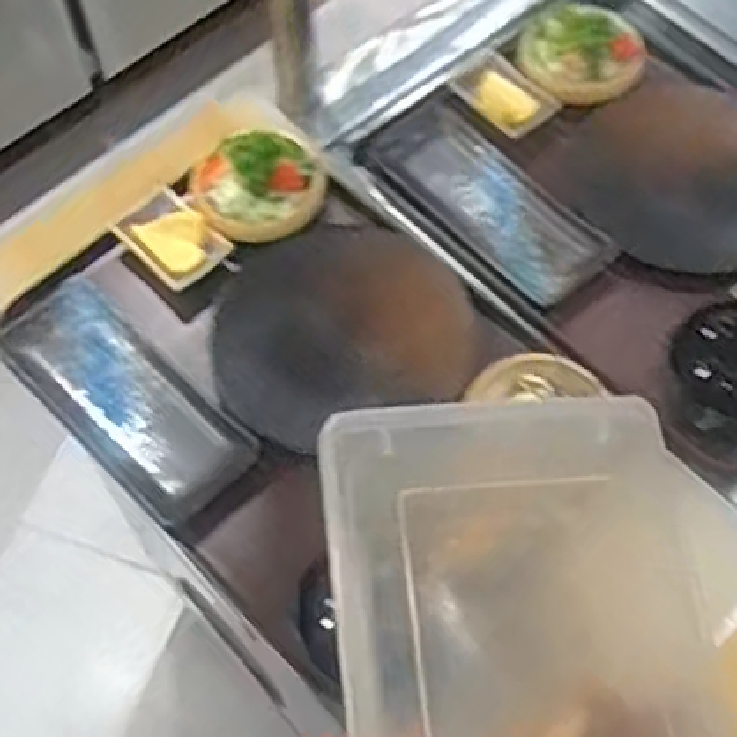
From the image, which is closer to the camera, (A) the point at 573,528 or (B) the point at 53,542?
(A) the point at 573,528

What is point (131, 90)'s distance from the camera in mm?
1862

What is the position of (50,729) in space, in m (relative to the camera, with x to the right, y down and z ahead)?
(-0.470, 0.533, 1.496)

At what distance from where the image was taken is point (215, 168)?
2.705ft

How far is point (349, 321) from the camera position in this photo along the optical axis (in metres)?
0.799

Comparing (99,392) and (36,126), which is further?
(36,126)

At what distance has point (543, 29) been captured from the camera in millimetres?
941

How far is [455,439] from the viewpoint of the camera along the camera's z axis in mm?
348

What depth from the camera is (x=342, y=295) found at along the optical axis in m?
0.806

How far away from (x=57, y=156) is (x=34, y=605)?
78.6 centimetres

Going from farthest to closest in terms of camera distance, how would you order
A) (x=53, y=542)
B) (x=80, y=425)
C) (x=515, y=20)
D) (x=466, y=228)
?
1. (x=53, y=542)
2. (x=515, y=20)
3. (x=466, y=228)
4. (x=80, y=425)

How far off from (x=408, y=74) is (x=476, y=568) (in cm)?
68.0

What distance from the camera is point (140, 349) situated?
783mm

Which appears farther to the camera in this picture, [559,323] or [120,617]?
[120,617]

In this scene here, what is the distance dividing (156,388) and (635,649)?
1.581 feet

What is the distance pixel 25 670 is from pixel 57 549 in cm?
18.2

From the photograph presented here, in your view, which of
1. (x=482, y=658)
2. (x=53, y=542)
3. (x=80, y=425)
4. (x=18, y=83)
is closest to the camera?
(x=482, y=658)

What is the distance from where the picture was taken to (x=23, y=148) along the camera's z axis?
1.782 m

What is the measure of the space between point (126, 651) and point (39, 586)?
16.3 cm

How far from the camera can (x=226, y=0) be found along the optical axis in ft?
6.032

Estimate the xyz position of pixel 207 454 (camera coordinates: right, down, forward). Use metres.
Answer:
(-0.117, 0.062, 0.742)

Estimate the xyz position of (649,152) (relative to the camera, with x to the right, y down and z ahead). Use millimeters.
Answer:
(239, -183, 884)

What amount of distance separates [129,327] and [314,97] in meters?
0.291
